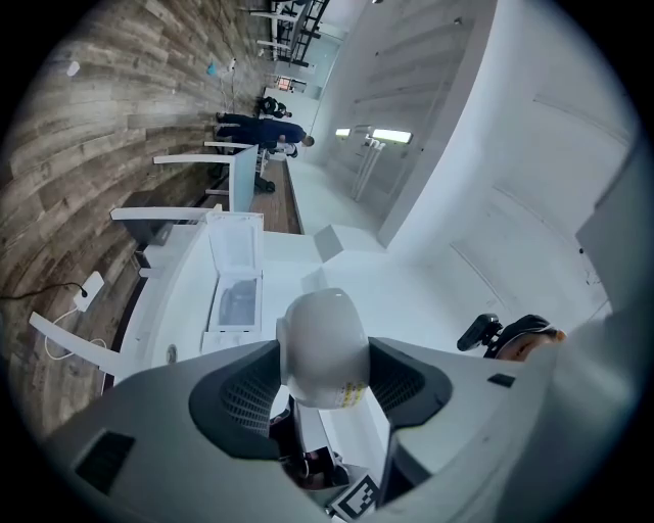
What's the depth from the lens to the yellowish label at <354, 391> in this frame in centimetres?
8.8
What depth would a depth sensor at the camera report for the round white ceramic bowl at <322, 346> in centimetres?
9.1
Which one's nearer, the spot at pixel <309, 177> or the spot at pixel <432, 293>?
spot at pixel <432, 293>
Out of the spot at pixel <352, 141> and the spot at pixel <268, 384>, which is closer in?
spot at pixel <268, 384>
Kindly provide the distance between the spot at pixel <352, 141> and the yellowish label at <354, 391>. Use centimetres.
449.7
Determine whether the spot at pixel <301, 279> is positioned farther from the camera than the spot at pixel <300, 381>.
Yes
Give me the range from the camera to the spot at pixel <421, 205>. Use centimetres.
115.2
